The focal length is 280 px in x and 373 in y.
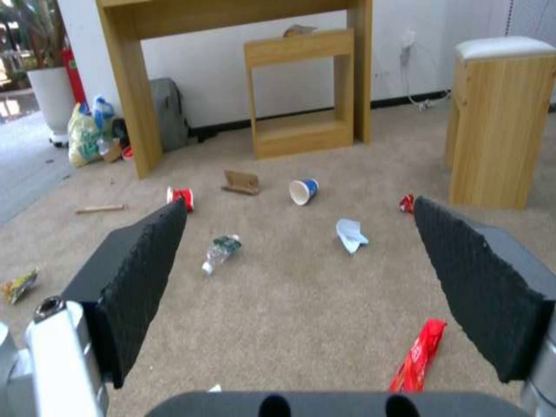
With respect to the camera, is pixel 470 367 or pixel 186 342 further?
pixel 186 342

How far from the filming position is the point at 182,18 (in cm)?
163.3

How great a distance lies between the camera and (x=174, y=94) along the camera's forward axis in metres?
1.954

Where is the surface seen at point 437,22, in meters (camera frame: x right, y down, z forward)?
(1.157, -0.998, 2.001)

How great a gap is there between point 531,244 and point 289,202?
81.3cm

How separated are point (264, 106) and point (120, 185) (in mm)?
1069

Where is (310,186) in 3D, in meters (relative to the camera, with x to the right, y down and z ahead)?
(0.134, -0.062, 1.167)

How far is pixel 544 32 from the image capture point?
1.460m

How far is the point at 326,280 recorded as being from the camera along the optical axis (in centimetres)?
82.3

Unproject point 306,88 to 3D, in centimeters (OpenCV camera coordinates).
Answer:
(21.0, -66.0, 208.4)

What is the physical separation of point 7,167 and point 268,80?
203.6 cm

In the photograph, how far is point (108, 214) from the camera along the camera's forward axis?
1.306 meters

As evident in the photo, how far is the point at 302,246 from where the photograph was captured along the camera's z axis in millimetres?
961

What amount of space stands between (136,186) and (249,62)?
2.634 ft

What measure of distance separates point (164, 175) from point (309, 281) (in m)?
1.127

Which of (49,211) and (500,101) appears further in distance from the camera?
(49,211)

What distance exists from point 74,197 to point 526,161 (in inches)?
79.68

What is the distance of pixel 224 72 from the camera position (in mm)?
2040

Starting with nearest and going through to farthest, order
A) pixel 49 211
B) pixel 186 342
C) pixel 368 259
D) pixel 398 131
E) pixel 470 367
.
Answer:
pixel 470 367 < pixel 186 342 < pixel 368 259 < pixel 49 211 < pixel 398 131

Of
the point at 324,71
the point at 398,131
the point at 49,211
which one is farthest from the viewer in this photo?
the point at 324,71

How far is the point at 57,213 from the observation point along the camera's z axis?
1381 millimetres

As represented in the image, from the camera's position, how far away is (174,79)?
2035 mm

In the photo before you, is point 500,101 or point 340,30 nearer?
point 500,101
